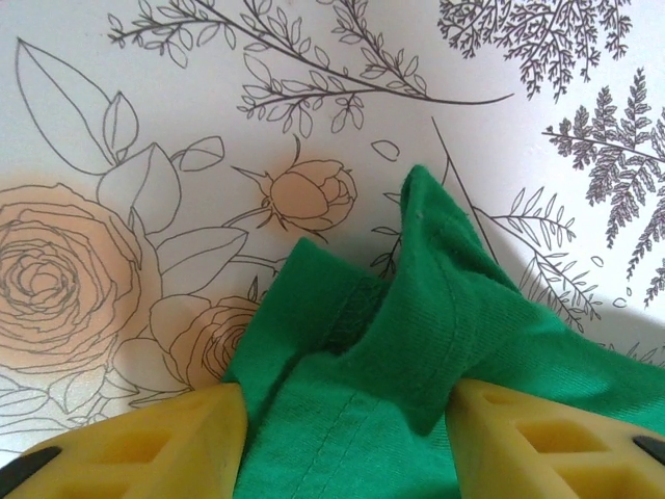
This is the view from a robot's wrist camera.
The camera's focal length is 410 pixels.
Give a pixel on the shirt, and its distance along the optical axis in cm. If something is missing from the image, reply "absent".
436,312, 8.4 centimeters
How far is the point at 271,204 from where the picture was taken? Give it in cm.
Roughly 8.9 centimeters.
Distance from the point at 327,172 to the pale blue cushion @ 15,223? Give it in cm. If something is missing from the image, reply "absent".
absent
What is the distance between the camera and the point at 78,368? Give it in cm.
Maybe 8.4 centimeters.
